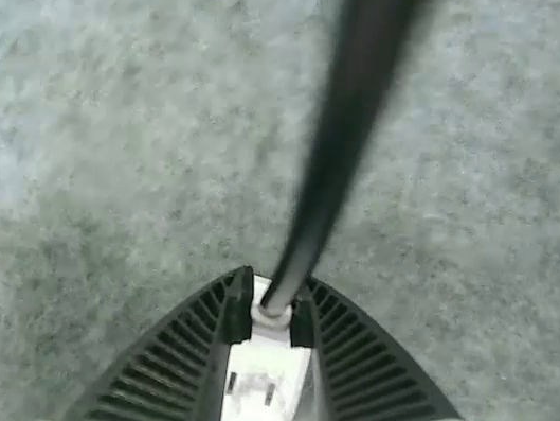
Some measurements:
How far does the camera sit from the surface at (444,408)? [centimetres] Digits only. 8.2
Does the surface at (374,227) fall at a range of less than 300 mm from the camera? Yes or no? Yes.
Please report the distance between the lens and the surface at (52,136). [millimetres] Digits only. 183
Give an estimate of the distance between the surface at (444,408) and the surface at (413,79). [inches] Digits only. 4.7
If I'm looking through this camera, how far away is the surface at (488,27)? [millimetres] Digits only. 165
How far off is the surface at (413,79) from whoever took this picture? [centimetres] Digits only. 16.7
